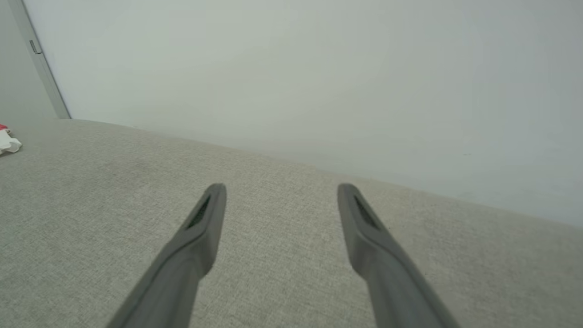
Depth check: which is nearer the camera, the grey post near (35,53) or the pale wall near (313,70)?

the pale wall

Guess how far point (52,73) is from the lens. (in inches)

29.9 inches

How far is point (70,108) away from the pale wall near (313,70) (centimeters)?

78.2 centimeters

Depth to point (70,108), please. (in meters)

0.800 meters

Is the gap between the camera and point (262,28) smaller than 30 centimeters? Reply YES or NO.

NO

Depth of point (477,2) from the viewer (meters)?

0.341 meters

